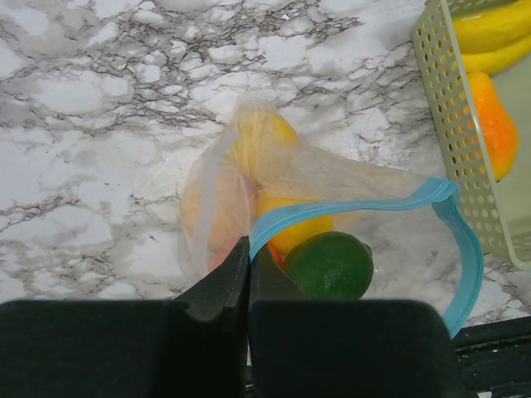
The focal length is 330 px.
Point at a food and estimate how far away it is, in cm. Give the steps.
Position in the image: (330, 265)
Endpoints: (284, 265), (372, 265)
Apparent size = 372 - 284 = 88 px
Real size ≈ 7.1 cm
Depth = focal length * real size / apparent size = 330 * 7.1 / 88 = 26.6 cm
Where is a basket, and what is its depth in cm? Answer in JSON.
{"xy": [494, 207], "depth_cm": 30.2}
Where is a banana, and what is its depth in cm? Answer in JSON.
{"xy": [485, 31], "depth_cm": 31.8}
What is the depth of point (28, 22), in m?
0.381
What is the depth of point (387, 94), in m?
0.381
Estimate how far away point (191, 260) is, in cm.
37.7
